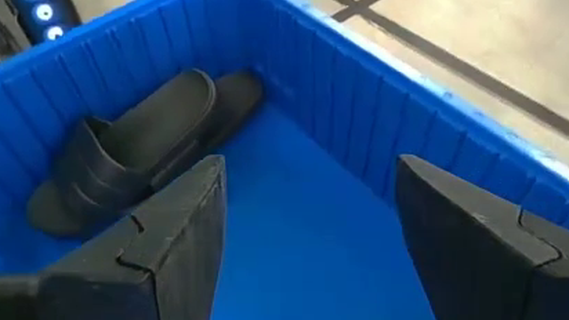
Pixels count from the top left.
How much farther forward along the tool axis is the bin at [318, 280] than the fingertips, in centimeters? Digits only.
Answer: 30.0
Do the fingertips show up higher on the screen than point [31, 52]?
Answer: no
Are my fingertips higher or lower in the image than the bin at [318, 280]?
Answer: higher
